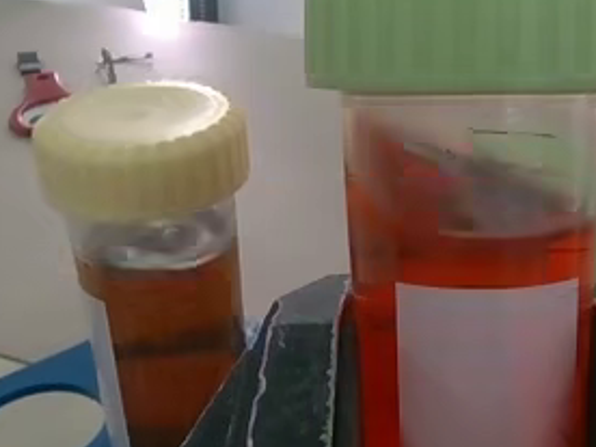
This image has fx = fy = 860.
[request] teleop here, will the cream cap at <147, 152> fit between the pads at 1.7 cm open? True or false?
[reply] false
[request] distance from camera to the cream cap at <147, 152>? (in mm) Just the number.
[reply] 131
